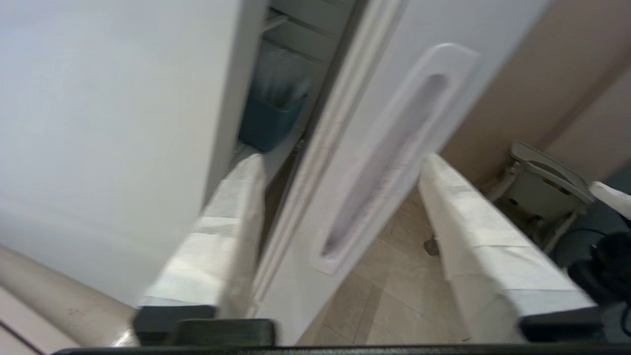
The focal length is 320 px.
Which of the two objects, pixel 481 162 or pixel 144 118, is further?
pixel 481 162

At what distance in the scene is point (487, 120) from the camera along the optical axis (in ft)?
5.578

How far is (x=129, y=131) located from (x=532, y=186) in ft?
5.368

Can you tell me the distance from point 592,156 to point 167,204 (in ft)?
6.410

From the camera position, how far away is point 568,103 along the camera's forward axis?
1501mm

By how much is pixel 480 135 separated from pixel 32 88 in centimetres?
190.9

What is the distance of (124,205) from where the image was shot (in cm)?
20.5

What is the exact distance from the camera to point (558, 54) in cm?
144.9

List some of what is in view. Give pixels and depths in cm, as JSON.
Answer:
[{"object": "mini fridge", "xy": [98, 123], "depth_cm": 16.8}]

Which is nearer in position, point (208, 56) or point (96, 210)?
point (208, 56)

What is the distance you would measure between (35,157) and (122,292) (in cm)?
14.8

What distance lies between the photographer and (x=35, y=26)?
143 mm

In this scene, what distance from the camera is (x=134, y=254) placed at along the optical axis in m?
0.240

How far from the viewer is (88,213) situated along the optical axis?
0.223 meters

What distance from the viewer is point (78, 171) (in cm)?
19.7

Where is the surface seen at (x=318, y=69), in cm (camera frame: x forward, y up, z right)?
(47.0, 16.5, 0.4)

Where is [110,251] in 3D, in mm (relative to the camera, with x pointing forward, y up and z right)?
(248, -54, -159)

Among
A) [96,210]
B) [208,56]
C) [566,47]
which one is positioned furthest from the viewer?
[566,47]
